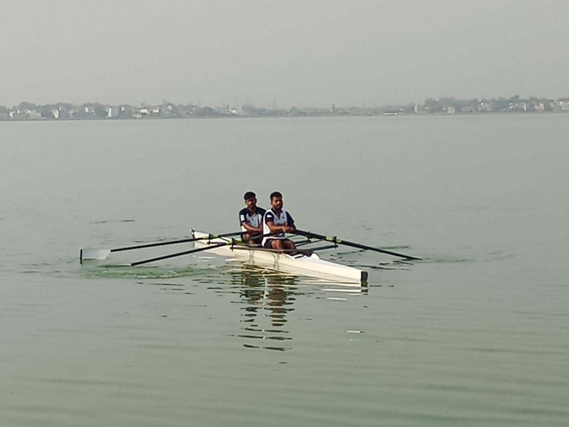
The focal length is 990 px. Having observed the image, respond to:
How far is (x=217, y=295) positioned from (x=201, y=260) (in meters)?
4.11

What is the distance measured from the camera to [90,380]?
10612 millimetres

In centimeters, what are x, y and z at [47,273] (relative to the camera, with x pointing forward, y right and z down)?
(1844, -443, 112)

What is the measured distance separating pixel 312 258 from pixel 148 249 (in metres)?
5.36

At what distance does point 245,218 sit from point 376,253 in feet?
10.4

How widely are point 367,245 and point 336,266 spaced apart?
18.4ft

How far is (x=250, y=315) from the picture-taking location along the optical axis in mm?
14163

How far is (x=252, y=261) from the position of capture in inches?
733

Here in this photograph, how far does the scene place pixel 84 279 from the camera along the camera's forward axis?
695 inches

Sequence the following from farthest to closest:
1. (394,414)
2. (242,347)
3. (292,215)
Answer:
(292,215) → (242,347) → (394,414)

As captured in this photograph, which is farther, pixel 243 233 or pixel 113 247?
pixel 113 247

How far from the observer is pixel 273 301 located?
15.3m

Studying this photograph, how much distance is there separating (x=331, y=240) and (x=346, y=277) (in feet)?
3.88

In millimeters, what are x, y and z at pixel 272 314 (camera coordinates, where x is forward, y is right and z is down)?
(14164, -173, 1452)

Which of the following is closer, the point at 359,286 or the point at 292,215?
the point at 359,286

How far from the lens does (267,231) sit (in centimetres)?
1798

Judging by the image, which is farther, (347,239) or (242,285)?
(347,239)

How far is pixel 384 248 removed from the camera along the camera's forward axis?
70.0ft

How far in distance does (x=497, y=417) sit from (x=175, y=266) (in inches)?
420

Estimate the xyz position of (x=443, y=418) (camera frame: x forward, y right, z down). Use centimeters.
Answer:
(922, 148, 191)

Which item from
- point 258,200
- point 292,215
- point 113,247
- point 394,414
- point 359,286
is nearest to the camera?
point 394,414

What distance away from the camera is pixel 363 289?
15.9m

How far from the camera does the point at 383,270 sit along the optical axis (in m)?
18.0
